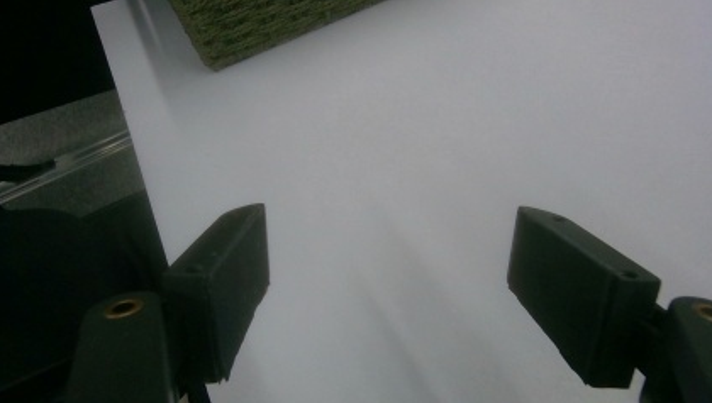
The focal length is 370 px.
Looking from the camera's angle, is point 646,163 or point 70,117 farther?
point 70,117

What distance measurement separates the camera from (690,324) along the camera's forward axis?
6.4cm

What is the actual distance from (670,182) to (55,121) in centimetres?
180.3

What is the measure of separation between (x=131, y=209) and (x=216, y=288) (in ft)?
0.99

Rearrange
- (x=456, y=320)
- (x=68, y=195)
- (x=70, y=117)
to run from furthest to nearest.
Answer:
(x=70, y=117) → (x=68, y=195) → (x=456, y=320)

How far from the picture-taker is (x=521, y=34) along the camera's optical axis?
0.30 metres

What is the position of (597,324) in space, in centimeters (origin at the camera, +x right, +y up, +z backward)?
(4.9, -2.5, -7.4)

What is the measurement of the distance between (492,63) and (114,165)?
1.33 m

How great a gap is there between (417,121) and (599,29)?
7.01 inches

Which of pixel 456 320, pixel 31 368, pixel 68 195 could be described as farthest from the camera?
pixel 68 195

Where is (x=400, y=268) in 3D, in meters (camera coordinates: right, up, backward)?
(0.024, -0.036, -0.199)

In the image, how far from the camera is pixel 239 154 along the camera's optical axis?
0.26 m

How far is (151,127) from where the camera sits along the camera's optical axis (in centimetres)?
28.4

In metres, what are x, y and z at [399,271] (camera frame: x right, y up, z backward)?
(0.023, -0.038, -0.198)

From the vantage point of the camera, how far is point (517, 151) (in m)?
0.23

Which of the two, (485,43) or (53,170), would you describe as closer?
(485,43)

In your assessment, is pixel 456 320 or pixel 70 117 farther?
pixel 70 117

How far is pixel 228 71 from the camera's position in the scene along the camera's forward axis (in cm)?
31.4

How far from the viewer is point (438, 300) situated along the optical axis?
18.7 cm

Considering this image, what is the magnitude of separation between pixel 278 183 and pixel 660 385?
208mm

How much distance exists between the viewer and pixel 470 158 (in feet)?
0.77

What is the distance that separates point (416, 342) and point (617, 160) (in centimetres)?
16.7

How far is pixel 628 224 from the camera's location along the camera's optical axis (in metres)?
0.20
